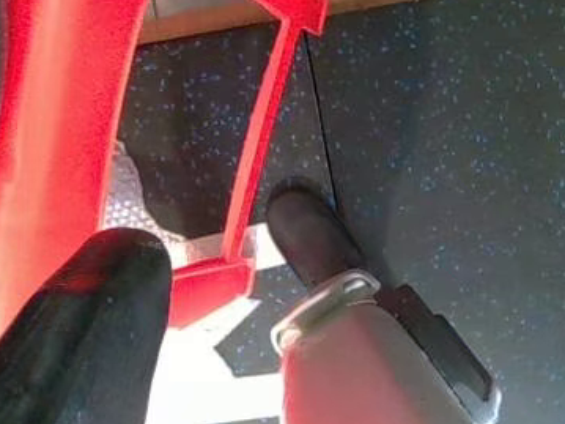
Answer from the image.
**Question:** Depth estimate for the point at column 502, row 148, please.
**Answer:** 646 mm

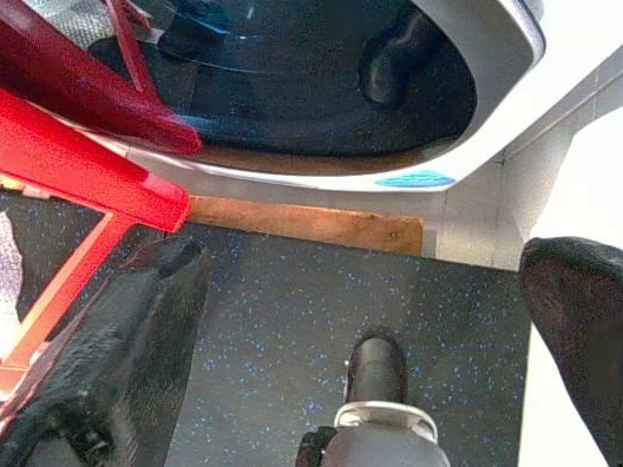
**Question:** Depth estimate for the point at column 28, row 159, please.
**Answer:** 394 mm

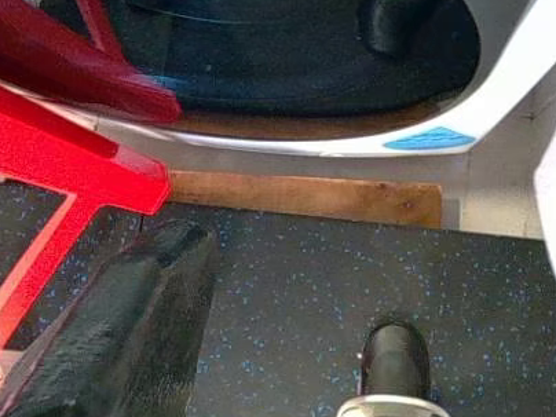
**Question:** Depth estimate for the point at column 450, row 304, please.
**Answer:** 602 mm

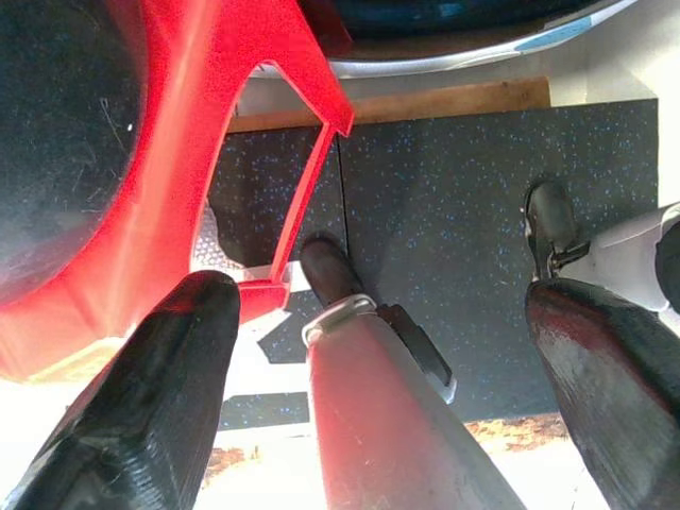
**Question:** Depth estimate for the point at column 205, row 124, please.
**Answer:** 236 mm

